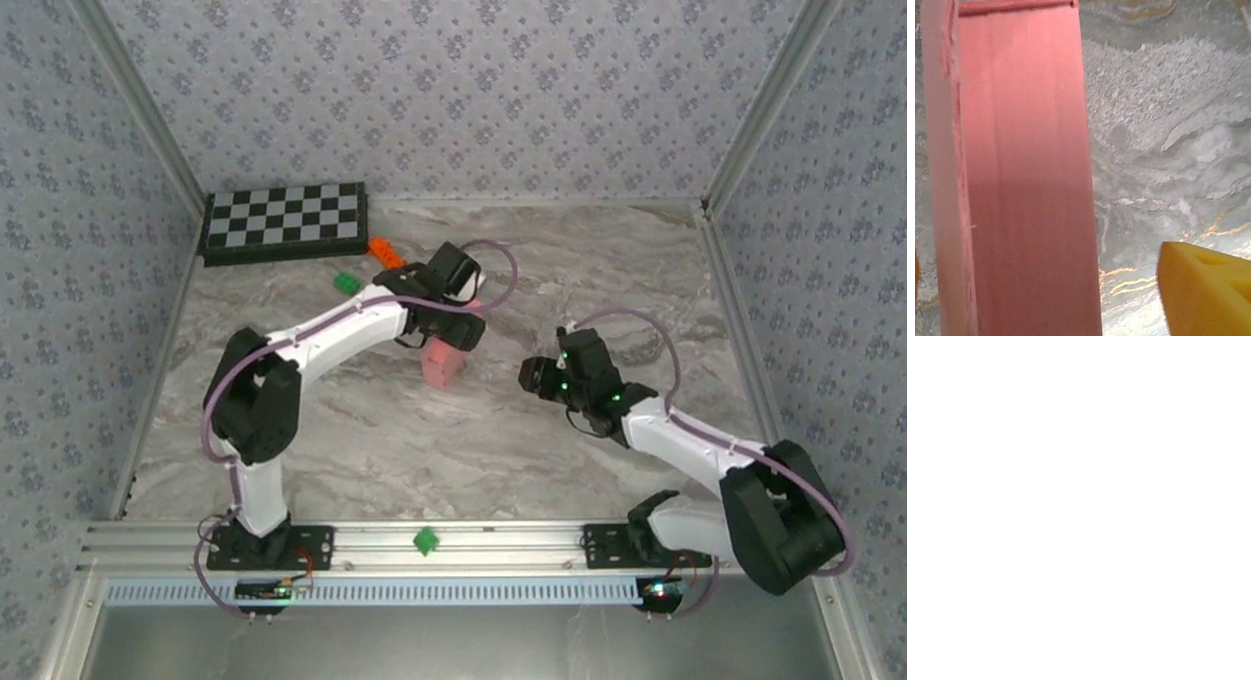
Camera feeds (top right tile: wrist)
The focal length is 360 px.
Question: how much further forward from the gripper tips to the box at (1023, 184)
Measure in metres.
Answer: About 0.006 m along the axis.

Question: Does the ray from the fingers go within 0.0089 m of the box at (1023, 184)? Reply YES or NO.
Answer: NO

